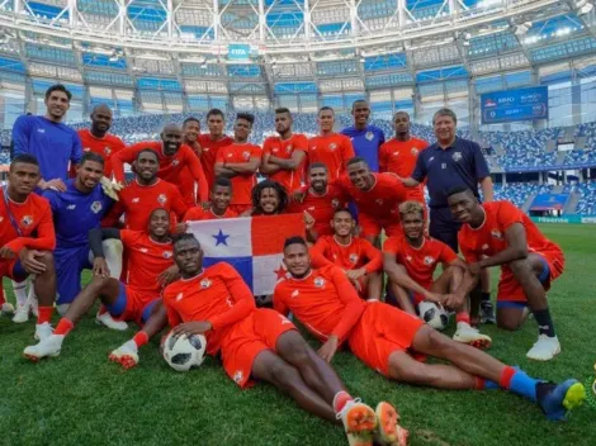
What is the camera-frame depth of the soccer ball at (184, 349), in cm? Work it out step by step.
Opposite edges: (162, 351), (206, 351)
True size parallel to the image plane ~ 28.4 cm
Size in pixels = 206 - 162 = 44 px
Focal length ~ 440 px
Depth = focal length * true size / size in pixels = 440 * 28.4 / 44 = 284.0 cm
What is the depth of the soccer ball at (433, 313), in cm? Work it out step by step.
Opposite edges: (417, 306), (448, 322)
True size parallel to the image plane ~ 28.7 cm
Size in pixels = sqrt((448 - 417)**2 + (322 - 306)**2) = 35 px
Depth = focal length * true size / size in pixels = 440 * 28.7 / 35 = 360.8 cm
